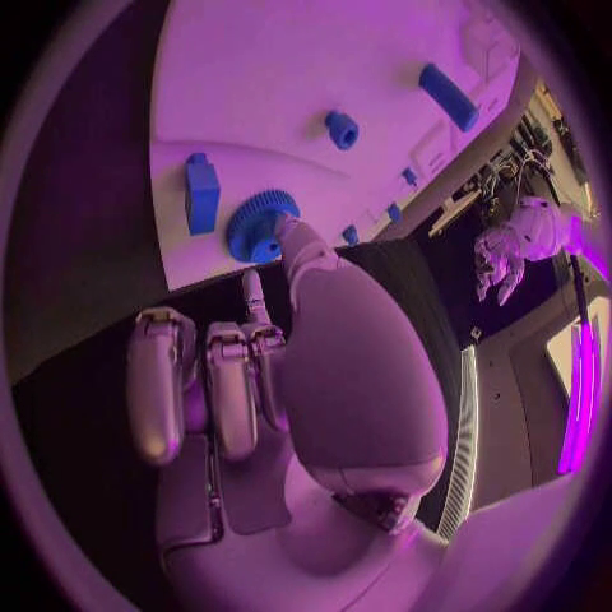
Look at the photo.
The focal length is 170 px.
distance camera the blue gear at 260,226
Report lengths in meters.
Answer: 0.112
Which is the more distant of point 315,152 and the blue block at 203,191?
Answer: point 315,152
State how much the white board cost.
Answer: Can't tell from the photo
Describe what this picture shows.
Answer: A robotic hand reaches toward a blue gear on a pale board holding several other blue parts, with another robotic hand visible at the right under purple lighting.
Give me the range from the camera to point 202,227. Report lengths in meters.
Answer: 0.068
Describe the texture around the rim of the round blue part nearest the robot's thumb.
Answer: Ridged with gear teeth
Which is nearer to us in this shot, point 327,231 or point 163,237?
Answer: point 163,237
